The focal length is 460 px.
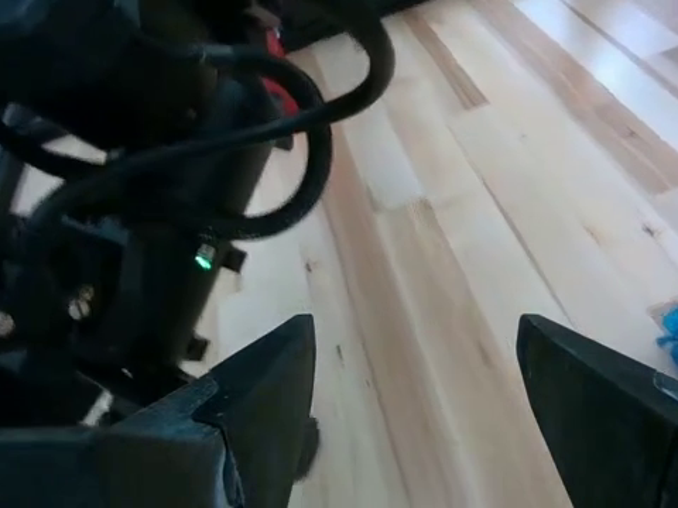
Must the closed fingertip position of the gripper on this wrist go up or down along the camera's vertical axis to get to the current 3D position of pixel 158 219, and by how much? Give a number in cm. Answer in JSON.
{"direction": "up", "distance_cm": 3.1}

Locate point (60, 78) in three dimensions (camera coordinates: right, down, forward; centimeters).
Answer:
(-6.8, -4.3, 11.8)

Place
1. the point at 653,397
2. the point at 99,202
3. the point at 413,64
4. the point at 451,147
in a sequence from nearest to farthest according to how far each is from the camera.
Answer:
1. the point at 653,397
2. the point at 99,202
3. the point at 451,147
4. the point at 413,64

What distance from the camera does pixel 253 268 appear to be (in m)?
0.358

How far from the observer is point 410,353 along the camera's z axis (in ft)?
0.917

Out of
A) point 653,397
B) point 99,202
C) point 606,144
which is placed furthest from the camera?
point 606,144

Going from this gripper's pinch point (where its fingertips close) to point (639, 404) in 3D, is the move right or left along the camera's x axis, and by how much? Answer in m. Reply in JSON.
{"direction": "right", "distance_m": 0.024}

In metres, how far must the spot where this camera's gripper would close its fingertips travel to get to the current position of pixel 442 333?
0.181

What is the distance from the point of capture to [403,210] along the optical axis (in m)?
0.349

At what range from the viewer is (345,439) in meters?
0.260

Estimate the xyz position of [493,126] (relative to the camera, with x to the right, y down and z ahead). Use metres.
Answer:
(0.131, -0.108, 0.377)

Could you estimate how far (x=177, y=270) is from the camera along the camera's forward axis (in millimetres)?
157

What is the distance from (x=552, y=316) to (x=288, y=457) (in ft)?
0.744

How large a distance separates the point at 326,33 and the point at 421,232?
1.079ft

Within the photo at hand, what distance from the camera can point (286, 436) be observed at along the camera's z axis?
0.084m

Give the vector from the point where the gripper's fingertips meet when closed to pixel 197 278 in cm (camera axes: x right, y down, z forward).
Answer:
(-6.7, -1.2, 5.4)

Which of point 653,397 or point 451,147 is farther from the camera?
point 451,147

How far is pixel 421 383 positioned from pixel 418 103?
0.269 metres

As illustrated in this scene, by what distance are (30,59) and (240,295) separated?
0.806 ft

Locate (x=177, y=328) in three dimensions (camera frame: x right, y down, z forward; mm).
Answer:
(-55, 26, 162)

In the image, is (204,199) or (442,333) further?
(442,333)

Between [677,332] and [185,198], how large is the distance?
23.2cm

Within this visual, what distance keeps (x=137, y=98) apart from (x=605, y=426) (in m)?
0.136

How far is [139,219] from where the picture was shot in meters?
0.148

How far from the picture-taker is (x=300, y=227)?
1.214 feet

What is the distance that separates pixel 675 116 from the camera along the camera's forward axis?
328mm

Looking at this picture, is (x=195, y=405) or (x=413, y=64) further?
(x=413, y=64)
